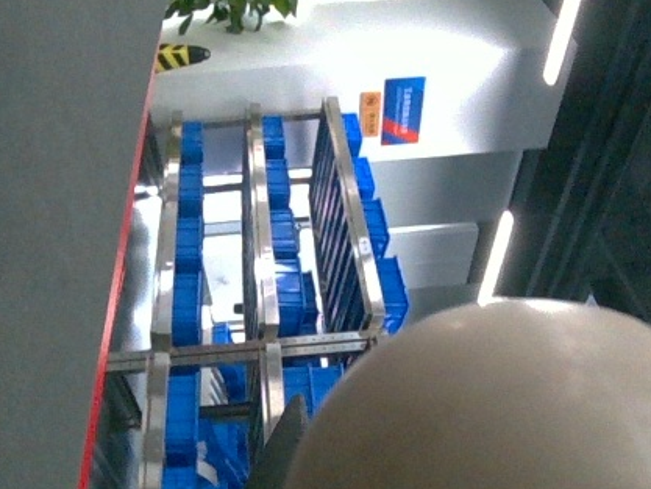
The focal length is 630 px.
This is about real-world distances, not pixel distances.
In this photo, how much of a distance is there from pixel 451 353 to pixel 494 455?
0.014 m

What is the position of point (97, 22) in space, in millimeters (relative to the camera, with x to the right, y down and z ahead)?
(-239, -233, 654)

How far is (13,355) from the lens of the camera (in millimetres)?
361

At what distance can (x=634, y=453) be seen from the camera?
0.069 metres

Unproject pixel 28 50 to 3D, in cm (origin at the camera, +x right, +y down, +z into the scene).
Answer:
(-21.7, -14.2, 45.2)

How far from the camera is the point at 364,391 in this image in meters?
0.082

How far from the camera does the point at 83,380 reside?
47.3 centimetres

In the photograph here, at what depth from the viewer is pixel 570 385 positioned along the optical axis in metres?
0.074

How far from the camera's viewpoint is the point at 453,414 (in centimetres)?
7.4

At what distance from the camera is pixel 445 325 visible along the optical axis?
85 mm

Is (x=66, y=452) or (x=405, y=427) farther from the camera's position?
(x=66, y=452)

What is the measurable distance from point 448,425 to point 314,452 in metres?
0.019

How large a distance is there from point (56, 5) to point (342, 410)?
549 millimetres

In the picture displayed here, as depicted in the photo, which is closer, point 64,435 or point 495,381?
point 495,381

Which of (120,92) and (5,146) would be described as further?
(120,92)

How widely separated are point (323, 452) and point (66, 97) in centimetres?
52.0

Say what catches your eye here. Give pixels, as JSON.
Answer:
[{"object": "steel shelf", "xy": [253, 353]}]

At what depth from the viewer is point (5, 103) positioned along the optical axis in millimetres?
399
